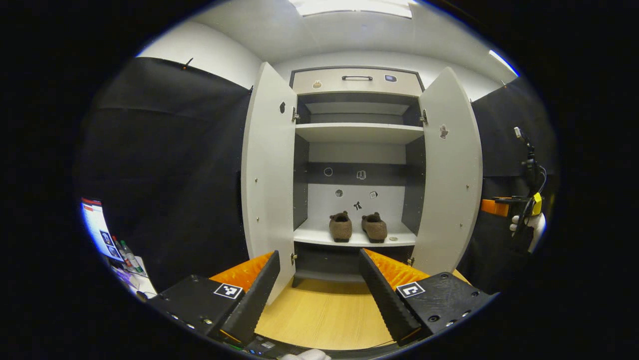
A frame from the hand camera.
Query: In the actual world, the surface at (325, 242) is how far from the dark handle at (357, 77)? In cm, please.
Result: 70.0 centimeters
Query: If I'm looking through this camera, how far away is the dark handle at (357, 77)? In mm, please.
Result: Somewhere near 465 millimeters.
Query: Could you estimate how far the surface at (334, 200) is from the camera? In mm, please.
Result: 779 millimeters.
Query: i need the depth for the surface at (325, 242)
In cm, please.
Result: The surface at (325, 242) sits about 53.2 centimeters away.
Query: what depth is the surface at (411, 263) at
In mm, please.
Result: Its depth is about 432 millimeters.
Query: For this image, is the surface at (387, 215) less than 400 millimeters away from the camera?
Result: no
